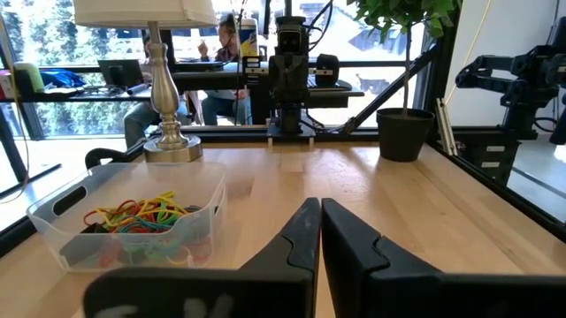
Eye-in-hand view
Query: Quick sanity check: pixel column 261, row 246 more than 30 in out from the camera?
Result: no
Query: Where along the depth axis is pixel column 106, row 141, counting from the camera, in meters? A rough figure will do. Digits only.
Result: 3.67
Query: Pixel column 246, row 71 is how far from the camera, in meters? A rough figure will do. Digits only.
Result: 0.57
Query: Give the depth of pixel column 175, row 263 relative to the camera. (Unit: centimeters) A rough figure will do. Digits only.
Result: 32
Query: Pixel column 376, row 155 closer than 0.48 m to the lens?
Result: no
